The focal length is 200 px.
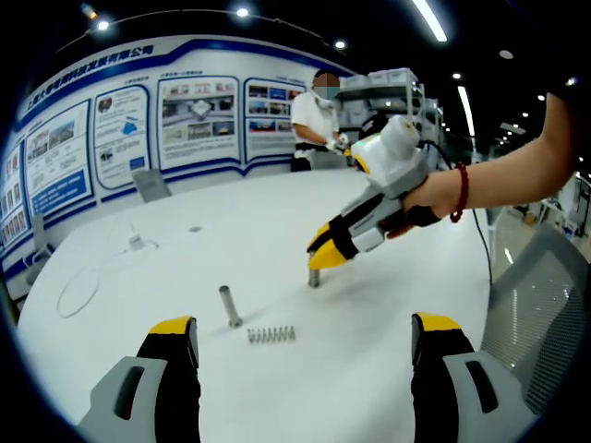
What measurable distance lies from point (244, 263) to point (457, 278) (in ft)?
1.264

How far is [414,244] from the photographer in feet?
1.234

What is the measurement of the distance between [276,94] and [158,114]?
151.8 centimetres

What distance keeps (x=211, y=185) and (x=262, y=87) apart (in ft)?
4.624

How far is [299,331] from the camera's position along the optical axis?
7.92 inches

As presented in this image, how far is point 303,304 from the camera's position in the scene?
0.796ft

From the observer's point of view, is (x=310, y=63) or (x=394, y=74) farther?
(x=310, y=63)

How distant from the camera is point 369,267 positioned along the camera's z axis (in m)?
0.312

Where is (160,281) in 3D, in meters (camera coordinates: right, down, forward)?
(-0.246, 0.096, 0.267)

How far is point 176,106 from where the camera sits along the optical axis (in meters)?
1.472

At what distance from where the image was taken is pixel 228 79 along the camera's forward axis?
1.703m

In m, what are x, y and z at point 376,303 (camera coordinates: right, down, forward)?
(0.102, 0.104, 0.236)

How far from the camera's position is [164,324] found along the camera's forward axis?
0.081 m

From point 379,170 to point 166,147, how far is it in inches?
86.10

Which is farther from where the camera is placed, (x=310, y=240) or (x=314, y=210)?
(x=314, y=210)

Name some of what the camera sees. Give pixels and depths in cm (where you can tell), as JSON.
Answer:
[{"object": "grey chair", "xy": [545, 304]}, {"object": "loose spring", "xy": [271, 334], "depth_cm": 19.6}, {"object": "bare metal pin", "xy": [228, 305], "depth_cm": 19.0}]

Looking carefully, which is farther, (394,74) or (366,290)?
(394,74)

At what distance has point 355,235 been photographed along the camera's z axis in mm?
204
